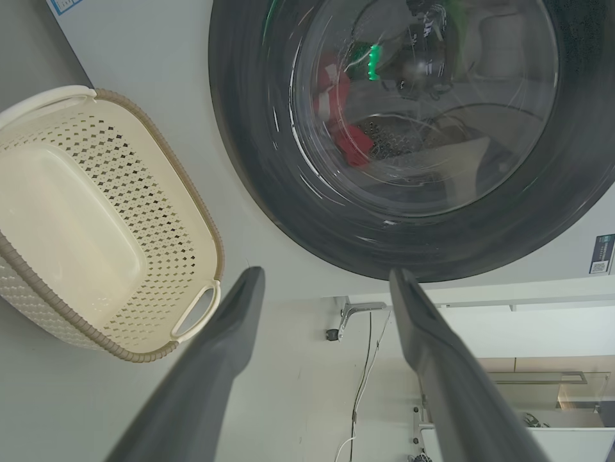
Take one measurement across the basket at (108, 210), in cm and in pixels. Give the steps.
Actual size ≈ 22.9 cm
Edge pixels: (13, 306), (170, 149)
Size in pixels = √((170 - 13)² + (306 - 149)²) = 222 px
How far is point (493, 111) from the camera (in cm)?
36.8
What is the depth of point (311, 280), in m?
0.545
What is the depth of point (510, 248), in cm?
38.8
